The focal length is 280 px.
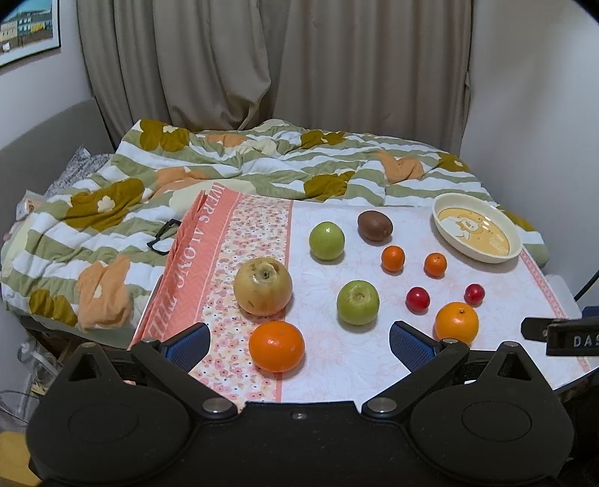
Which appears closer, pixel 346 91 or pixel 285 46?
pixel 285 46

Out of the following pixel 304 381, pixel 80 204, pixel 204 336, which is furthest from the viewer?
pixel 80 204

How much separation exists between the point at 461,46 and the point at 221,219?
1.548m

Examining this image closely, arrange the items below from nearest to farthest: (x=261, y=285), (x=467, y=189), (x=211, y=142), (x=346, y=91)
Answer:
(x=261, y=285), (x=467, y=189), (x=211, y=142), (x=346, y=91)

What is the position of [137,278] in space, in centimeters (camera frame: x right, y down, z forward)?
(-41.7, 4.4, 63.2)

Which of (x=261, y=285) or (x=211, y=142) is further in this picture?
(x=211, y=142)

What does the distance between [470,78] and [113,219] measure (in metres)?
1.801

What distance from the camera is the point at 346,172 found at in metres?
0.998

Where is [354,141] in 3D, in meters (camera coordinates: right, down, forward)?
(0.255, -0.558, 1.205)

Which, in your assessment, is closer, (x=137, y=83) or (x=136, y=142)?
(x=136, y=142)

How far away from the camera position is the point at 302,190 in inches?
35.07

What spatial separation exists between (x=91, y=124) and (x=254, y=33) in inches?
39.74

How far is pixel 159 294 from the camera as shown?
1.050 feet

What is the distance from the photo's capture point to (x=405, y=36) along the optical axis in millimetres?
1024

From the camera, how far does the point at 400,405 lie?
6.2 cm

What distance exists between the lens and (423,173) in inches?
40.19

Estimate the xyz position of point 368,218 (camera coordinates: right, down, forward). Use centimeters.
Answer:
(11.0, -6.9, 43.6)

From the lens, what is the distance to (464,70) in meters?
1.045

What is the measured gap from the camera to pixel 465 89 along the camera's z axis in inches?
43.47

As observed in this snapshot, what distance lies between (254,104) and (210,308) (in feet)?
4.048

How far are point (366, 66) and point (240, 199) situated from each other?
1.188 meters

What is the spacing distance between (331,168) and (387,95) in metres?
0.729

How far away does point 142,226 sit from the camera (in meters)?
0.771
